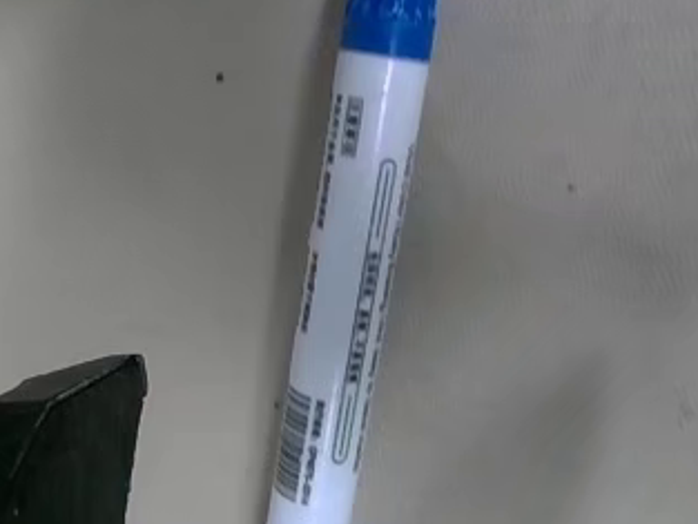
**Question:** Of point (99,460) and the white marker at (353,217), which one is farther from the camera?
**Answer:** the white marker at (353,217)

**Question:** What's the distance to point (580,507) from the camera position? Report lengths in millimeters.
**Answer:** 134 mm

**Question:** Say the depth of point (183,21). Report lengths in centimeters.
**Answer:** 13.9 cm

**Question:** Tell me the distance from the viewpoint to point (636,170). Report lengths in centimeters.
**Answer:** 12.1 cm

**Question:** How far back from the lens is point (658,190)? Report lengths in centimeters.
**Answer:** 12.1 cm

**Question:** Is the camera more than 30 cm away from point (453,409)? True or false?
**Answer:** false

